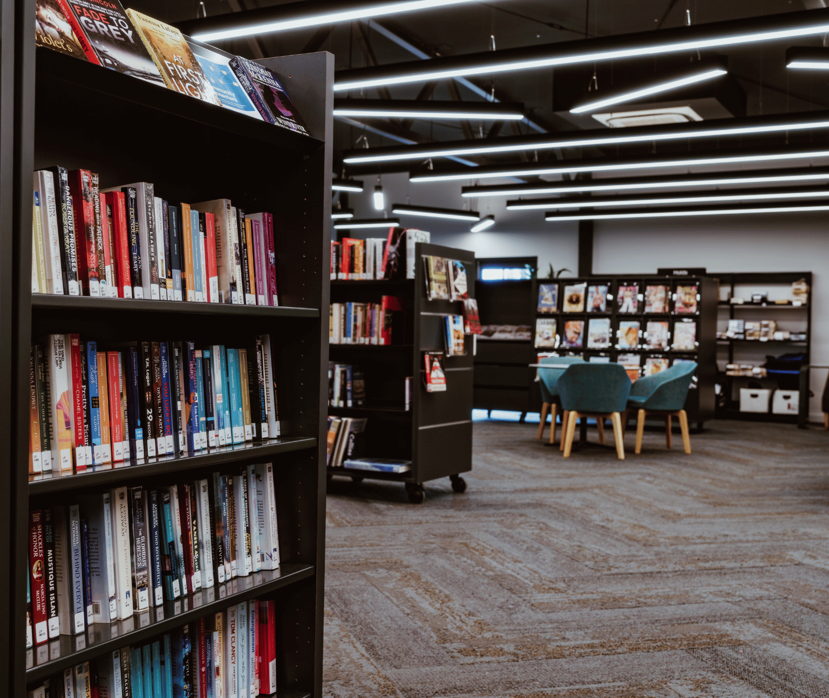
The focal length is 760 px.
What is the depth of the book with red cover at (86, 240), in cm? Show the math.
Edge pixels: (78, 169), (90, 295)
Real size ≈ 24.9 cm
Size in the image = √((90 - 78)² + (295 - 169)²) = 127 px
Depth = focal length · real size / size in the image = 760 · 24.9 / 127 = 149.0 cm
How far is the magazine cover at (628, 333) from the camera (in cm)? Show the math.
Edge pixels: (628, 320), (628, 349)
Real size ≈ 35.4 cm
Size in the image = 349 - 320 = 29 px
Depth = focal length · real size / size in the image = 760 · 35.4 / 29 = 927.7 cm
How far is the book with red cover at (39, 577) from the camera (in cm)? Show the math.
Edge pixels: (34, 510), (41, 644)
Real size ≈ 25.5 cm
Size in the image = √((41 - 34)² + (644 - 510)²) = 134 px
Depth = focal length · real size / size in the image = 760 · 25.5 / 134 = 144.6 cm
